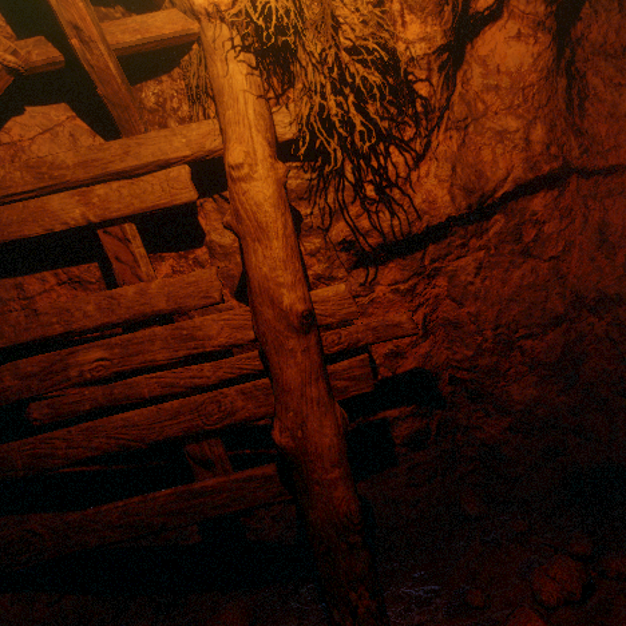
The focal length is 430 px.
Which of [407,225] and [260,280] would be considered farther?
[407,225]

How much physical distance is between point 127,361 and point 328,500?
153cm

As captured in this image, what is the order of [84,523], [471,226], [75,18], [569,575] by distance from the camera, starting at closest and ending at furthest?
[75,18]
[569,575]
[84,523]
[471,226]

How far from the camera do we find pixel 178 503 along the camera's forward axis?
289 cm

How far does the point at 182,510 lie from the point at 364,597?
121 cm

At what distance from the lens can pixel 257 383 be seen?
9.44 ft

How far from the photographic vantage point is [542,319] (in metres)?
3.36

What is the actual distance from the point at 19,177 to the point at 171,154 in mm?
1009

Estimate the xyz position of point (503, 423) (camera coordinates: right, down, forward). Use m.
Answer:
(1.57, 0.89, 3.55)

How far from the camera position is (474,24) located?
9.49 feet

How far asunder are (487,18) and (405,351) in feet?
8.39

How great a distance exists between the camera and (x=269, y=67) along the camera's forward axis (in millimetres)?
2826

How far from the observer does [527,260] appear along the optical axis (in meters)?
3.26

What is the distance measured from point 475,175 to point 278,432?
2.34 m

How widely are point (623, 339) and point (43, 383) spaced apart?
14.5 ft

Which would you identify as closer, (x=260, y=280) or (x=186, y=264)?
(x=260, y=280)

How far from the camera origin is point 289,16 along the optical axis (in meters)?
2.75

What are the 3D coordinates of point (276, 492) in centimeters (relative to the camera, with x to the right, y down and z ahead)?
(-23, 112, 287)

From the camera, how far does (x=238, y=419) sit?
2.88 metres

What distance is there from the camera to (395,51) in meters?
2.61

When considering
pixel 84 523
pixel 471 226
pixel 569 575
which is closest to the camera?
pixel 569 575

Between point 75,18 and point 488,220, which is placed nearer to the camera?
point 75,18

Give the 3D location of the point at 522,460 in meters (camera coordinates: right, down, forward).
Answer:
(1.72, 1.19, 3.56)
